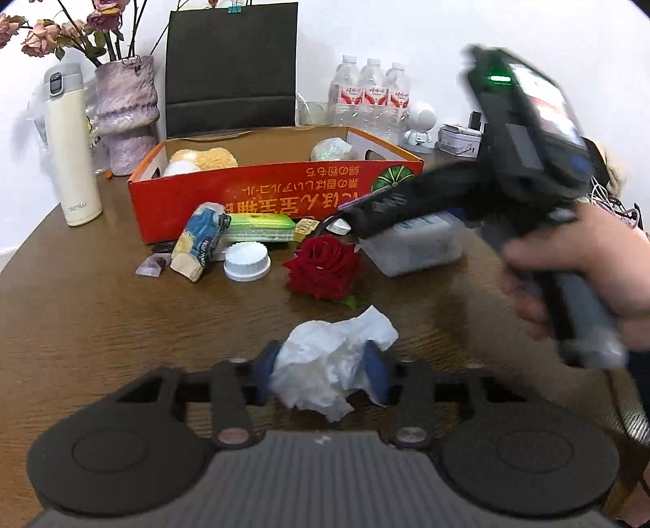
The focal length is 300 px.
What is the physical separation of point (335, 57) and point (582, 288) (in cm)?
68.8

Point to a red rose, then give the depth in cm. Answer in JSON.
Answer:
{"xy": [323, 268], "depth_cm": 22.0}

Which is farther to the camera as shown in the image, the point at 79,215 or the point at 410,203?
the point at 79,215

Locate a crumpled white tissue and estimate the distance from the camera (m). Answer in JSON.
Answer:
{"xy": [331, 362], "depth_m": 0.132}

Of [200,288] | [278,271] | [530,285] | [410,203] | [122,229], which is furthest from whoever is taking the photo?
[122,229]

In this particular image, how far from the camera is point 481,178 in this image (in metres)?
0.150

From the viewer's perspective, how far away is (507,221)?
0.510 ft

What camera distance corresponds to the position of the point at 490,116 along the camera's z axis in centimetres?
11.9

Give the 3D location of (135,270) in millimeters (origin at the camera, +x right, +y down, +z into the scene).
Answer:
(-167, -2, 232)

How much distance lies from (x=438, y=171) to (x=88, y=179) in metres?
0.420

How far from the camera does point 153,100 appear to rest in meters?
0.451

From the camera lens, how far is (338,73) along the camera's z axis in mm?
587

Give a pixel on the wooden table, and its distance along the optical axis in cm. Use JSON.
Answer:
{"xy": [81, 321], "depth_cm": 18.9}

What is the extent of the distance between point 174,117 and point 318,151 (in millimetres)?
286

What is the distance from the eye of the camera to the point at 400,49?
587 mm

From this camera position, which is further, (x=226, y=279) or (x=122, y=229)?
(x=122, y=229)

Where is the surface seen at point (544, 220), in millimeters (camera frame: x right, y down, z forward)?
(117, -28, 129)

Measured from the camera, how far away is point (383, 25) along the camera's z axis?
1.769 feet

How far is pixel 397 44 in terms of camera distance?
1.895 feet

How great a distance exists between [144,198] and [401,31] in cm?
70.8
